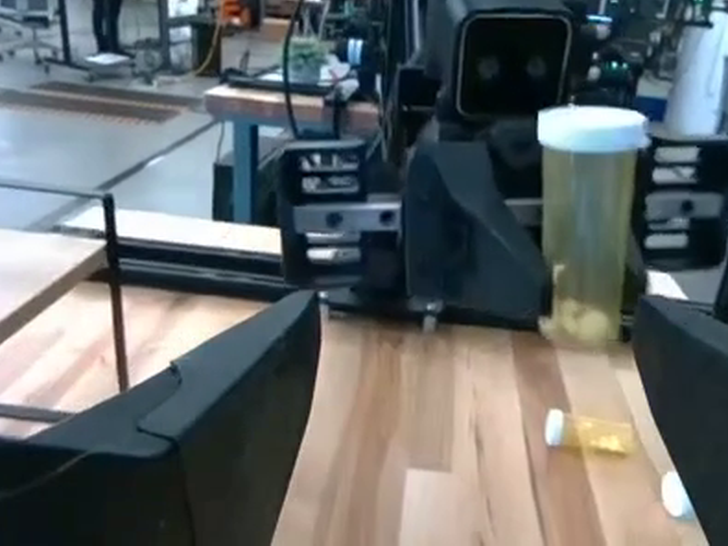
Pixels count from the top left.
### A person stands in front of the camera, facing it. Which of their hands, left or right, is nearer to the yellow bottle at column 585, row 434?
(1) left
(2) right
1

### With x growing to the right, is centre_x minus the white cap at column 585, row 130's x less than zero?
(1) yes
(2) no
1

### If a portrait-mode effect kept the foreground crisp and blurred the background, which of the yellow bottle at column 585, row 434 or the white cap at column 585, row 130 would end up sharper?
(1) the yellow bottle
(2) the white cap
2

### To centre the yellow bottle at column 585, row 434 in the photo, should the camera be panned left or right?
(1) right
(2) left
1

### In a re-render with exponential distance fog, which would show stronger contrast, the yellow bottle at column 585, row 434 or the white cap at column 585, row 130?
(1) the white cap
(2) the yellow bottle
1

### If a level laser beam moves upward across the image from its bottom, which of the yellow bottle at column 585, row 434 or the white cap at column 585, row 130 does it cross first?
(1) the white cap
(2) the yellow bottle
2

